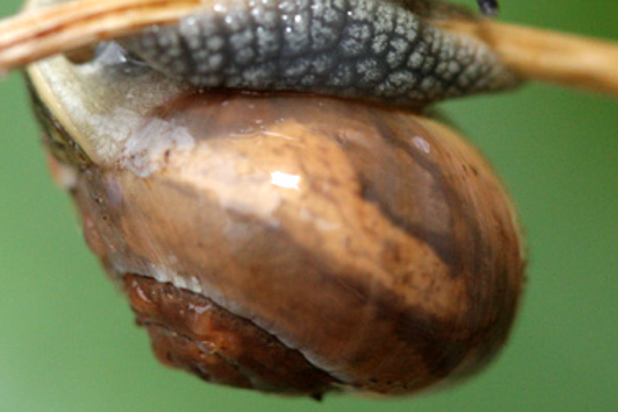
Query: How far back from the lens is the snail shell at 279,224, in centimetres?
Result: about 6.0 cm
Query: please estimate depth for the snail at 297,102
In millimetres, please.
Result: about 63 mm
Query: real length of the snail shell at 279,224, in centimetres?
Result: about 1.9 cm
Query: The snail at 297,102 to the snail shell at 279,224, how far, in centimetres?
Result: about 0.5 cm
